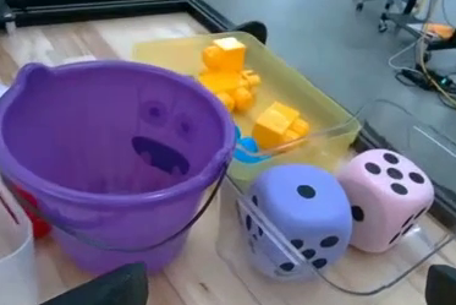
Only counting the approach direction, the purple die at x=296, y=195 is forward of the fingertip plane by 23 centimetres.
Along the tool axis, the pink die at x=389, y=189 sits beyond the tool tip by 26 centimetres.
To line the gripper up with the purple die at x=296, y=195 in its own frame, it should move 3 centimetres to the right and 5 centimetres down.
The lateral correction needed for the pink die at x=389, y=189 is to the right.
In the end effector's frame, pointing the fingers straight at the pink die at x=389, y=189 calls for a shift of 12 centimetres to the right and 6 centimetres down.
